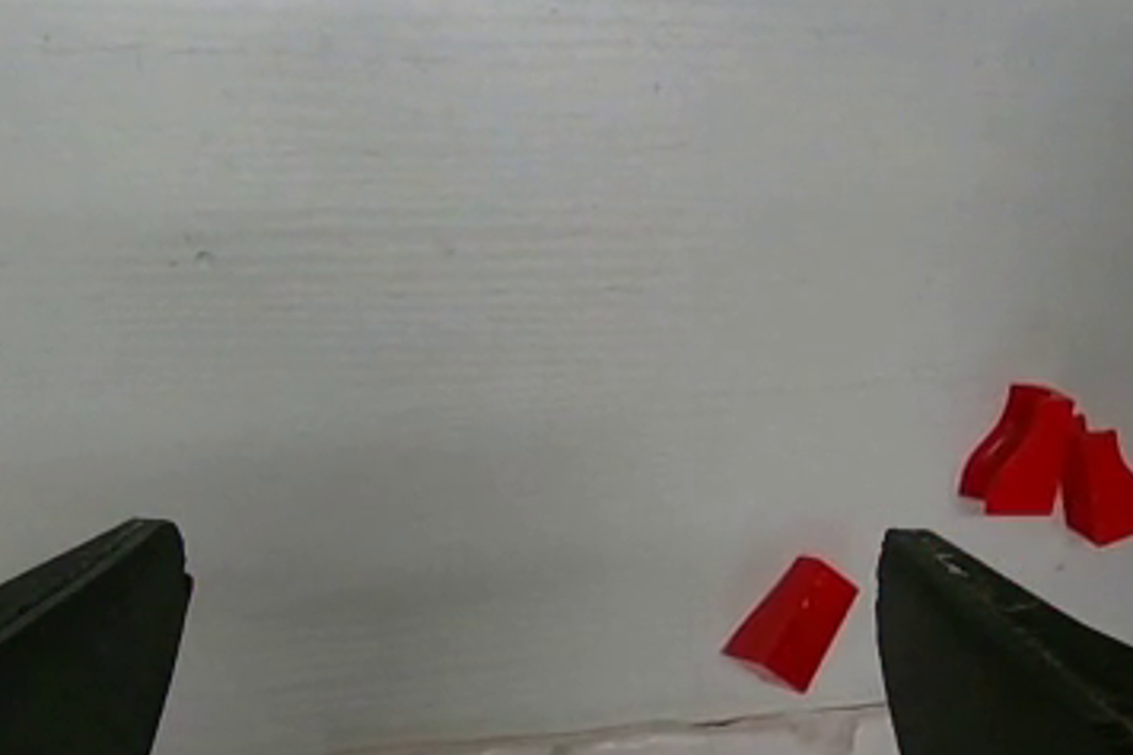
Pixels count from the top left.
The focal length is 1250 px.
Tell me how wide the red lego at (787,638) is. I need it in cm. about 2.1 cm
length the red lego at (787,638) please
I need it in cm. about 3.2 cm
